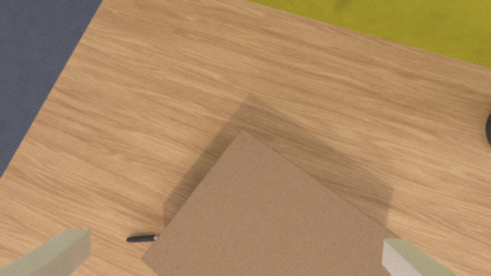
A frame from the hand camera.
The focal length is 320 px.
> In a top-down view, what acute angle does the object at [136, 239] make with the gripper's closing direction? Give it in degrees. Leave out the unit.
6
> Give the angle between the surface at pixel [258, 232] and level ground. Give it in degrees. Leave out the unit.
0
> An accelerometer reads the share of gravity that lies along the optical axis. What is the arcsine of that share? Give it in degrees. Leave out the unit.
74
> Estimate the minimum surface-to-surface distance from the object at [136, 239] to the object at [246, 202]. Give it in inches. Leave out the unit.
0.5
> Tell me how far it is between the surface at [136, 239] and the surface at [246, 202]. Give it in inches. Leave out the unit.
6.8
